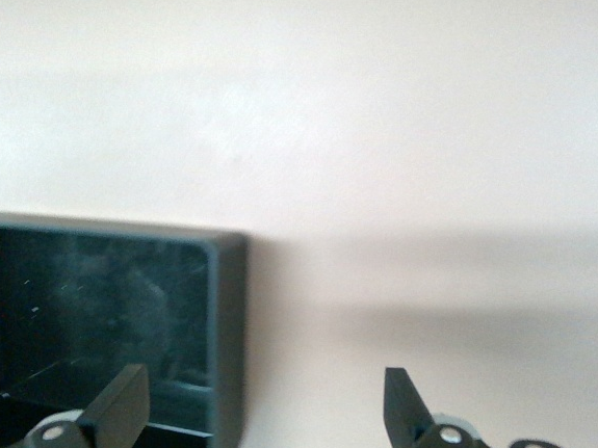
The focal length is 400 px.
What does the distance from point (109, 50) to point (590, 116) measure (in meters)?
0.429

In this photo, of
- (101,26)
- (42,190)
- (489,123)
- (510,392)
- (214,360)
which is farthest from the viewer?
(42,190)

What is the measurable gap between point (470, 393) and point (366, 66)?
0.305 m

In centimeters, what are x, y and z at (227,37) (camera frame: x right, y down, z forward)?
(-6.5, -16.9, 36.7)

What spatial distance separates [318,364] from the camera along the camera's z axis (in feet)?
1.266

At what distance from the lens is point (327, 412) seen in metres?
0.390

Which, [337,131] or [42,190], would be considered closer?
[337,131]

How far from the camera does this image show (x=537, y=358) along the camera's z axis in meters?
0.344

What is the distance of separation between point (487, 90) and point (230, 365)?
1.017 ft

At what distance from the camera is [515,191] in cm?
33.3

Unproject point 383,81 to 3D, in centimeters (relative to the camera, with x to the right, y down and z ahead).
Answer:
(7.2, -12.1, 34.4)

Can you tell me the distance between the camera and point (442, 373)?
36.2 centimetres

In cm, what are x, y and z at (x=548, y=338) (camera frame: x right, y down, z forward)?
(21.3, 9.8, 34.0)

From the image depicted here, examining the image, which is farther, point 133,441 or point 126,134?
point 126,134

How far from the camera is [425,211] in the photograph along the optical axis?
34.9 centimetres

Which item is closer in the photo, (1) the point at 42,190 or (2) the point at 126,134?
(2) the point at 126,134

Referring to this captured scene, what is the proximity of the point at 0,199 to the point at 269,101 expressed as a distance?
0.323 metres

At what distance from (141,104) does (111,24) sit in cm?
8.2

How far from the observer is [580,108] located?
31.6 centimetres

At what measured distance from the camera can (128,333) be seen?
1.383ft

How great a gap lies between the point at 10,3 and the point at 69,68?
90mm

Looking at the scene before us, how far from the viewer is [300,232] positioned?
0.374 m

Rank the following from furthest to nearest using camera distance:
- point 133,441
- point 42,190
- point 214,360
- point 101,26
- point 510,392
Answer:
point 42,190, point 101,26, point 510,392, point 214,360, point 133,441
